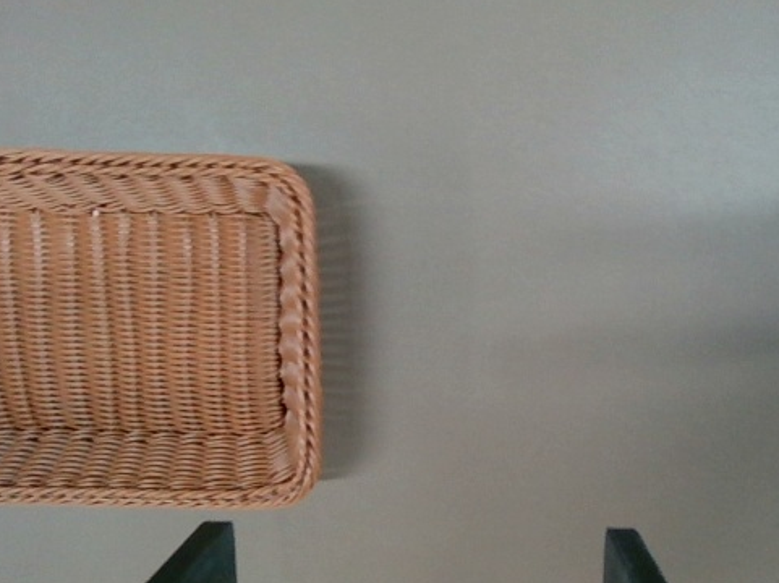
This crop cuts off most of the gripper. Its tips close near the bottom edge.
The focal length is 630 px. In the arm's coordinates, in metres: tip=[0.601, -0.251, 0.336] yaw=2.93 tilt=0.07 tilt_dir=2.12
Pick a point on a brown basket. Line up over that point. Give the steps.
Brown basket: at (128, 297)
Going straight down, the gripper lands at: (426, 343)
Error right in the image ≈ -0.225 m
Error up in the image ≈ 0.044 m
Image right, in the arm's axes = (cos(yaw), sin(yaw)) = (cos(2.93), sin(2.93)) = (-0.978, 0.210)
Image up, in the arm's axes = (-sin(yaw), cos(yaw)) = (-0.210, -0.978)
Move = error right × image right + error up × image up = -0.225 × (-0.978, 0.210) + 0.044 × (-0.210, -0.978) = (0.211, -0.090) m
New position = tip + move = (0.601, -0.251) + (0.211, -0.090) = (0.812, -0.341) m
Distance to move = √(0.211² + (-0.090)²) = 0.229 m
Lined up before the move (within 0.02 m)? 0.229 ≥ 0.02, so no
